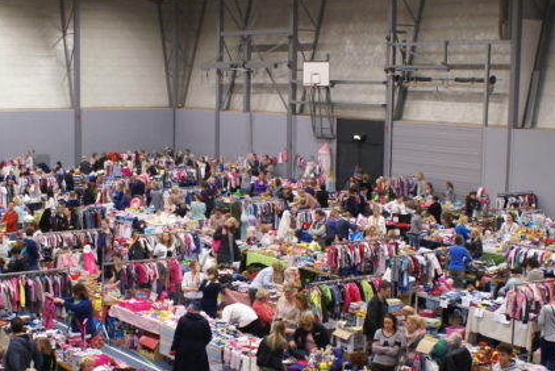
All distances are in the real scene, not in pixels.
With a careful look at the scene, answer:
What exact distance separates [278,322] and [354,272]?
19.8 ft

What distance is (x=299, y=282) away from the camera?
14.1 metres

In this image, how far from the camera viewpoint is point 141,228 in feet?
63.7

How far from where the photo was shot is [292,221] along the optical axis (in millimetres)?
20575

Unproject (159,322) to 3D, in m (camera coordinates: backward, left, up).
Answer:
(-13.34, 1.64, -1.91)

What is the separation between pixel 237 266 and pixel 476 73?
11.9m

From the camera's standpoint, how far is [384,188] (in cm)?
2588

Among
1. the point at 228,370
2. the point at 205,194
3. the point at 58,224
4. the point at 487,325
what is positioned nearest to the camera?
the point at 228,370

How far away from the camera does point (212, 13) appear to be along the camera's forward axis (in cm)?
3660

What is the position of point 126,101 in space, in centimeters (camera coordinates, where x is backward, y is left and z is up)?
(-3756, 585, 323)

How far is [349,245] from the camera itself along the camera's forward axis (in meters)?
16.7

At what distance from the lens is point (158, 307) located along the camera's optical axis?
14.0 meters

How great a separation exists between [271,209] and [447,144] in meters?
7.06

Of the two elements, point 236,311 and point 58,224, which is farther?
point 58,224

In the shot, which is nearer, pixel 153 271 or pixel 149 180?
pixel 153 271

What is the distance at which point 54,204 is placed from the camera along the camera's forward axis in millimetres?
22217

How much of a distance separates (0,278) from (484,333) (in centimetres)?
709

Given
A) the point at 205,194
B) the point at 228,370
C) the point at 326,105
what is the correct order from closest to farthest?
the point at 228,370, the point at 205,194, the point at 326,105

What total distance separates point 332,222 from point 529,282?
573 cm

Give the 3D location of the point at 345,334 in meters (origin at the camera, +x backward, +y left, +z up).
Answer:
(-13.14, -0.91, -2.02)

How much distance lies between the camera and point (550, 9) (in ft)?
84.1

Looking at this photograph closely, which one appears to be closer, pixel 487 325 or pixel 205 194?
pixel 487 325

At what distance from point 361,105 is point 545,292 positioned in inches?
689
